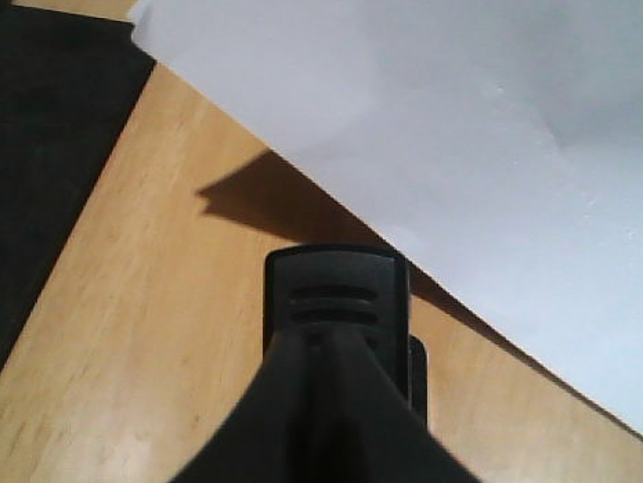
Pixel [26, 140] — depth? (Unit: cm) Looking through the camera, pixel [26, 140] is about 29.9 cm away.
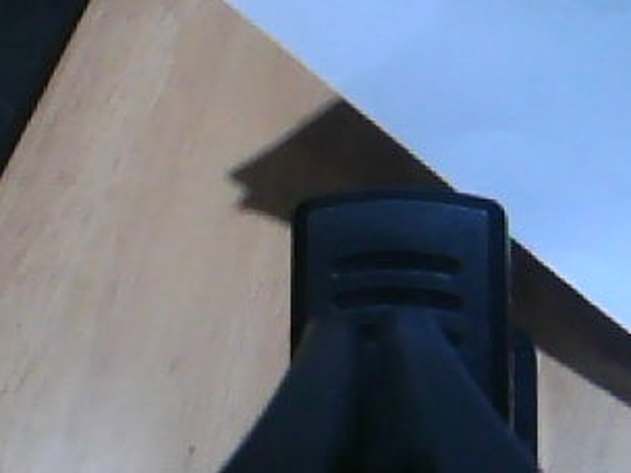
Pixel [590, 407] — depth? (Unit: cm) Looking through the camera, pixel [590, 407] is about 22.2 cm away.
